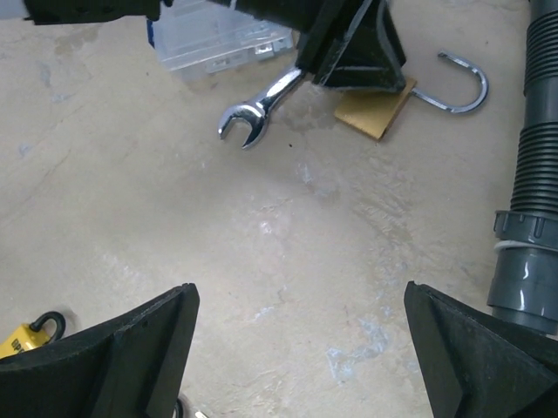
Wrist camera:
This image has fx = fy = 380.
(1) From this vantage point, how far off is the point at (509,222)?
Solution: About 26.4 cm.
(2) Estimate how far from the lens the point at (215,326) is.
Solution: About 35.2 cm.
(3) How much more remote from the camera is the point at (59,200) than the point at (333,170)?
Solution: About 6.9 cm.
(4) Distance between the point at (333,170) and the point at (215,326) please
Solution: About 18.2 cm.
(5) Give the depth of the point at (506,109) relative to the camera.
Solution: About 32.7 cm.
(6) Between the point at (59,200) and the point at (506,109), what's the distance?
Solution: About 46.0 cm.
